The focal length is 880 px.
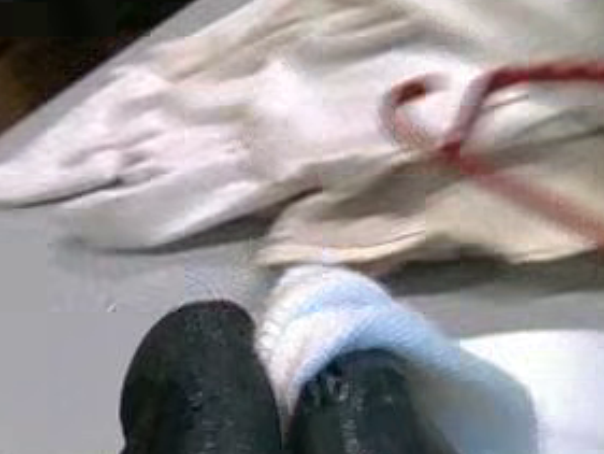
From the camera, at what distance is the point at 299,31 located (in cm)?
56.9

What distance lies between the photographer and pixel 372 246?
44.3cm

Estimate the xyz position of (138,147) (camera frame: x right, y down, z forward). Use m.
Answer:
(-0.116, -0.056, 0.605)

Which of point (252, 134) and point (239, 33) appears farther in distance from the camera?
point (239, 33)

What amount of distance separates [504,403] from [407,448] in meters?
0.039

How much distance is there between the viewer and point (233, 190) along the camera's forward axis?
51.7 centimetres

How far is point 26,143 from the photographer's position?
0.695 meters

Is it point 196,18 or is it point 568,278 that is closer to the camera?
point 568,278

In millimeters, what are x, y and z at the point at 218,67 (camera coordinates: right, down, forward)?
(-67, -124, 684)

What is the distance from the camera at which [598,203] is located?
46.1cm

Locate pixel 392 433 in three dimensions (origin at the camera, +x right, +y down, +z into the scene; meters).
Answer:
(0.007, 0.016, 0.069)

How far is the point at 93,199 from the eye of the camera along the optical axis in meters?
0.542

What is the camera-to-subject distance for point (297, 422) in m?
0.073

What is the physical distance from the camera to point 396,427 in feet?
0.230

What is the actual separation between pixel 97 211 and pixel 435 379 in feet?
1.524

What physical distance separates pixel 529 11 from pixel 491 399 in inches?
16.09

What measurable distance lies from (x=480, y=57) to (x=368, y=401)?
436mm

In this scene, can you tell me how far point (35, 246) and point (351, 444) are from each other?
0.547m

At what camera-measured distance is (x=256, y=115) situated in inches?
20.83

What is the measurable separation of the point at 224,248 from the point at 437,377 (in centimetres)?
43.1
